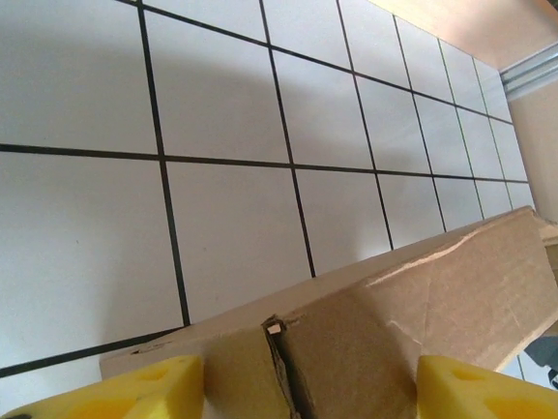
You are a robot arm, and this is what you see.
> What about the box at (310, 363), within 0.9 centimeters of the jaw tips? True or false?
false
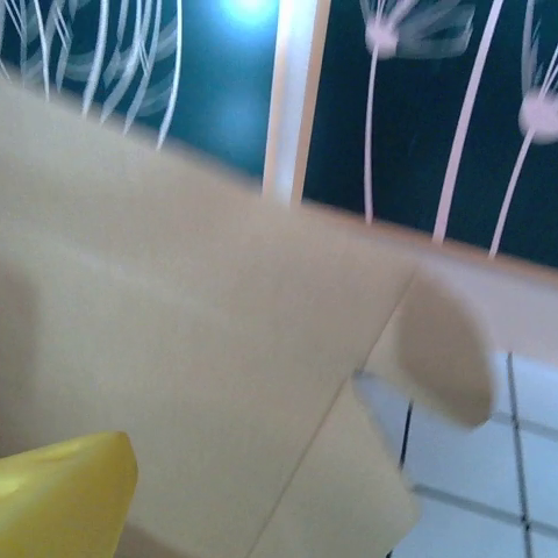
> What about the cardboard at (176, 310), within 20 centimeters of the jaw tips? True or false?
true
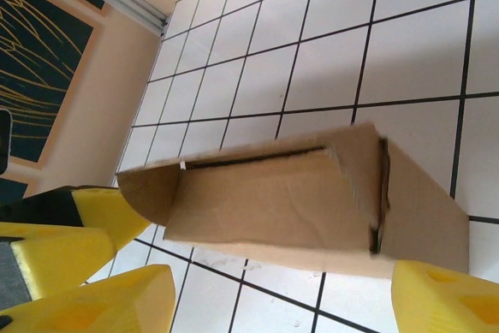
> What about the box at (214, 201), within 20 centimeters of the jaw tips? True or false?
true
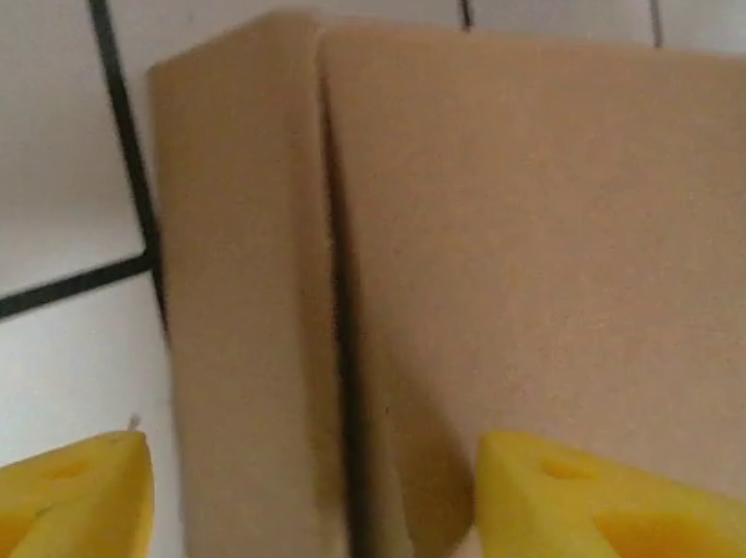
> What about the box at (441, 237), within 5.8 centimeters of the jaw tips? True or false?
true
